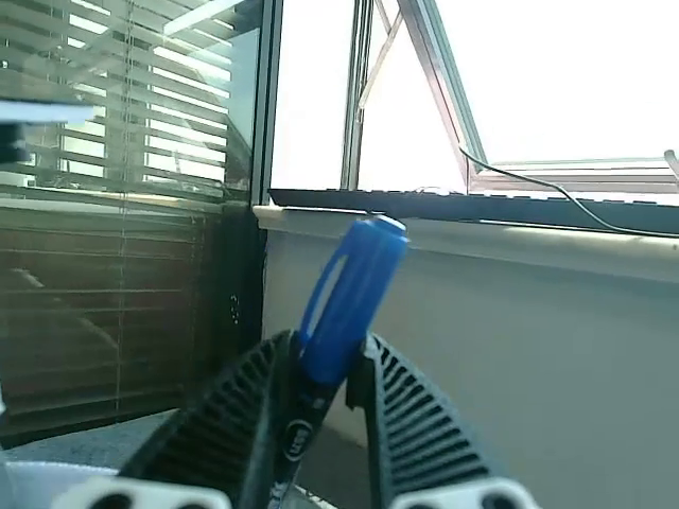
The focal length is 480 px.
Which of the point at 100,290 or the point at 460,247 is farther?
the point at 100,290

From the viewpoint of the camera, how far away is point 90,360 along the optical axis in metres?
0.623

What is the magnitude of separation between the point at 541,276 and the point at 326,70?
634mm

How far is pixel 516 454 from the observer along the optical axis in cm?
41.9

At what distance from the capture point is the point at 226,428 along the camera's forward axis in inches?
3.55

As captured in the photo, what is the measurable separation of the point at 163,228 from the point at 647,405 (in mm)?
610

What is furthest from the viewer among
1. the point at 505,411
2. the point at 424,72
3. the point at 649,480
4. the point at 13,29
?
the point at 424,72

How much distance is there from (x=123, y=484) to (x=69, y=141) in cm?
65.0

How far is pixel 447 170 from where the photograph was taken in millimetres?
1013

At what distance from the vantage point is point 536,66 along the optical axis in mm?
764

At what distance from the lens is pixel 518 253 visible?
1.253ft

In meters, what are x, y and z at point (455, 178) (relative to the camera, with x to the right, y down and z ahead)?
(0.220, -0.161, 1.007)

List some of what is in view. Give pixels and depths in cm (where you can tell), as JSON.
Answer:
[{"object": "pale windowsill", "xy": [477, 228], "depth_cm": 40.4}, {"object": "plain pale wall", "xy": [508, 349], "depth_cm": 42.2}, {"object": "dark-framed glass window", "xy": [529, 85]}]

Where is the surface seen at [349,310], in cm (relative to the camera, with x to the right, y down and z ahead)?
(0.0, 1.3, 11.6)

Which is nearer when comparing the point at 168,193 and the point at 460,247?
the point at 460,247

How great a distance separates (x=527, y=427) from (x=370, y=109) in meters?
0.675

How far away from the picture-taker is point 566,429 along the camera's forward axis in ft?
1.272

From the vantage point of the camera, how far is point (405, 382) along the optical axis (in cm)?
10.5
